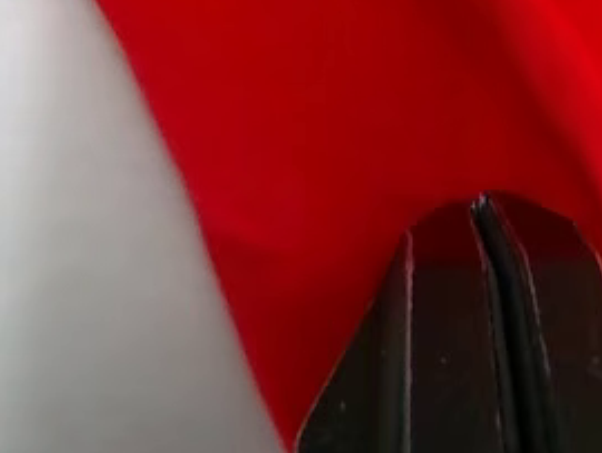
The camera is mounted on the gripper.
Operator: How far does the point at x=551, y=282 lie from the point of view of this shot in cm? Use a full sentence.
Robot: The estimated depth of the point at x=551, y=282 from the camera is 7.1 centimeters.
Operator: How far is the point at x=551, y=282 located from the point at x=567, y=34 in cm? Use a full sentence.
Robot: From the point at x=551, y=282 to the point at x=567, y=34 it is 3.5 centimeters.
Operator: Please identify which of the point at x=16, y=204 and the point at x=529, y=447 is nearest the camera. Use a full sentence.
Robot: Comparing how far the point at x=16, y=204 and the point at x=529, y=447 are from the camera, the nearer is the point at x=529, y=447.
